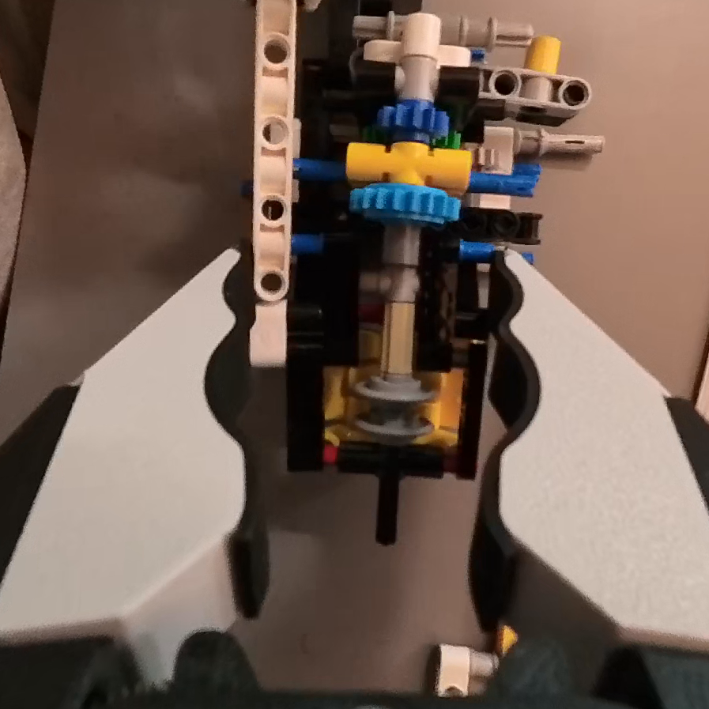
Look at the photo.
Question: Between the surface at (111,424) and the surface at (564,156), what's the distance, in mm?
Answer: 138 millimetres.

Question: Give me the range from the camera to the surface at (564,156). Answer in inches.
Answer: 6.7 inches.

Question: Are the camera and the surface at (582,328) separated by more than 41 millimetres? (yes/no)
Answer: Yes.

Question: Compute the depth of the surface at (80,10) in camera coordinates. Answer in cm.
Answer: 17.2 centimetres.

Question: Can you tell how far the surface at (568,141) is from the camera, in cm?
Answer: 16.3 centimetres.

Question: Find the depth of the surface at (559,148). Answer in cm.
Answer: 16.4 centimetres.

